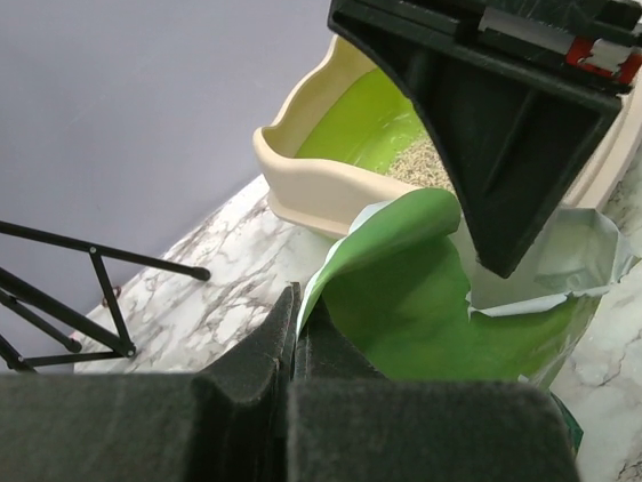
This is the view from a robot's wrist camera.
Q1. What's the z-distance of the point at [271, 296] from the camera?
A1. The camera is 22 in from the point at [271, 296].

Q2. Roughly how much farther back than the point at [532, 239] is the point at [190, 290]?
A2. The point at [190, 290] sits 19 in further back.

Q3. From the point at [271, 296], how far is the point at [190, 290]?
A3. They're about 6 in apart.

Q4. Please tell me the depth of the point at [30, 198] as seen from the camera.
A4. That's 25 in.

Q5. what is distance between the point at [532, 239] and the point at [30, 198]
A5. That's roughly 27 in.

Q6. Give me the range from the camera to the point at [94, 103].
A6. I'd say 24 in.

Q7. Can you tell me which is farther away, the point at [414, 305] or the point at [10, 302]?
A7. the point at [10, 302]

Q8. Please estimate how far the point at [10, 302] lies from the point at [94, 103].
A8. Somewhere around 11 in.

